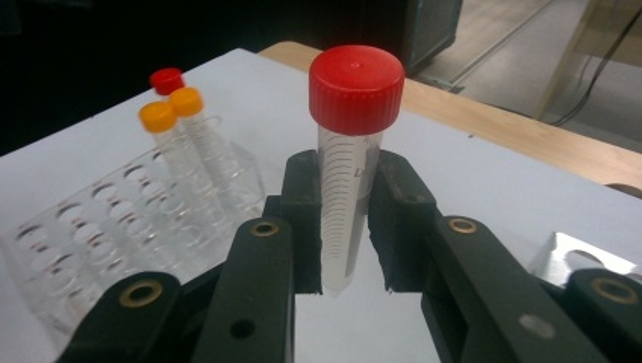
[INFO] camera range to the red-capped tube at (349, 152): 72 mm
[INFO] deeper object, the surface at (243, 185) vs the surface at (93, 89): the surface at (93, 89)
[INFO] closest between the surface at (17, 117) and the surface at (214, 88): the surface at (214, 88)
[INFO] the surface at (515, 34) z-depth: 2122 mm
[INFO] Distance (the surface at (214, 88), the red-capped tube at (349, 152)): 435 mm
